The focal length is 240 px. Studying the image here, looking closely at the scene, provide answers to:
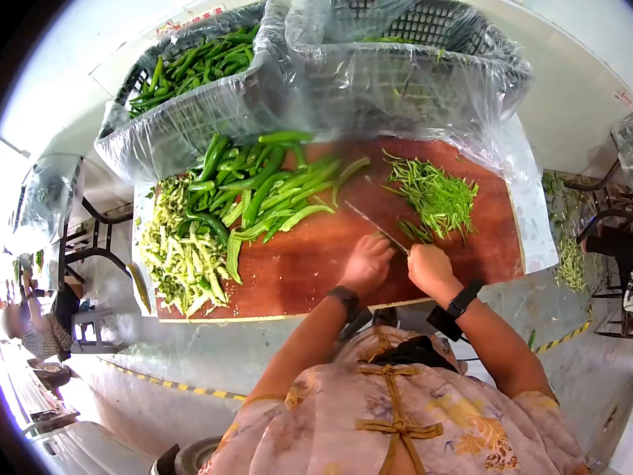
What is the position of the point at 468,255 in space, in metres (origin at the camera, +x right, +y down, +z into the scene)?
(0.341, 0.038, 0.473)

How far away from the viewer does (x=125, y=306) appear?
116.4cm

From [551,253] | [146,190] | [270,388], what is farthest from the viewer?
[146,190]

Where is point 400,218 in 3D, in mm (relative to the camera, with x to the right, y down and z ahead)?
(183, -43, 508)

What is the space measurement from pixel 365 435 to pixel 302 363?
0.185m

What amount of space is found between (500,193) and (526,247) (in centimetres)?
16.6

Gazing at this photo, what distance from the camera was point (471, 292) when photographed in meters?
0.321

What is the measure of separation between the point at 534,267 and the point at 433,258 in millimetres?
402

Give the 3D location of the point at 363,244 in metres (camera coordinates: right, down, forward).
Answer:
(0.093, 0.014, 0.478)

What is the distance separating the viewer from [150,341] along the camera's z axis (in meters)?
1.232

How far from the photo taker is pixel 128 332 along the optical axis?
3.917 ft

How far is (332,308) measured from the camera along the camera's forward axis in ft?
1.269

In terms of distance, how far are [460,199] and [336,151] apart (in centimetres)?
31.0

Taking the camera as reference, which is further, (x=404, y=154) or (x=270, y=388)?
(x=404, y=154)

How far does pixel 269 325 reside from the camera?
3.996 feet

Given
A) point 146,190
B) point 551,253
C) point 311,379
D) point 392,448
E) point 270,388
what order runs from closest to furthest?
point 392,448, point 311,379, point 270,388, point 551,253, point 146,190

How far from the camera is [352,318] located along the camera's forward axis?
434 millimetres

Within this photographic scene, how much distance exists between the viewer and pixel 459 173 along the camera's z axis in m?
0.515

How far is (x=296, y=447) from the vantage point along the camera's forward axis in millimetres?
152

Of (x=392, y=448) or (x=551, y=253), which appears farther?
(x=551, y=253)

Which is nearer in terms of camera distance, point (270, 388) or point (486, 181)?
point (270, 388)

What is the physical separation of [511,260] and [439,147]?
0.343m

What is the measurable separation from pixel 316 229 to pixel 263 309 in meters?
0.212
